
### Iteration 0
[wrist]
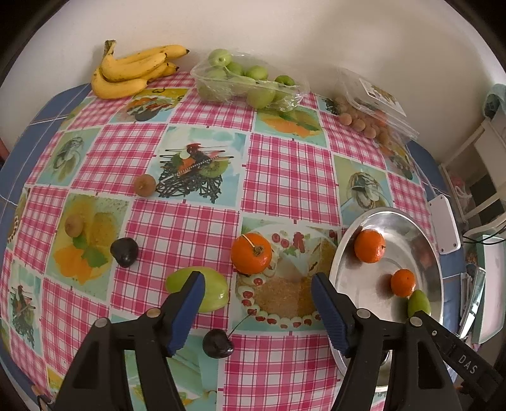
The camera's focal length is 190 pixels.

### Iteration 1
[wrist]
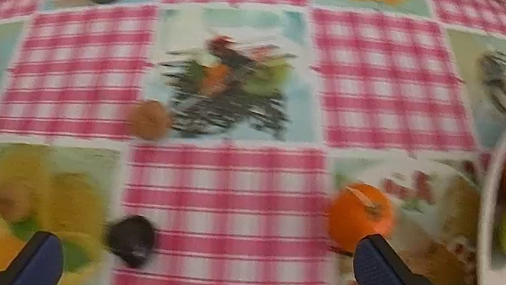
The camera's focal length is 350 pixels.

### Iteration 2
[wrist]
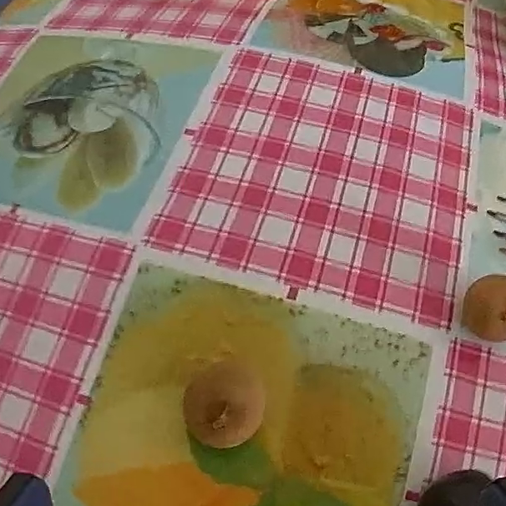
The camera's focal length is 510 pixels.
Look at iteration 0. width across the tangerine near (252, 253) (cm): 4
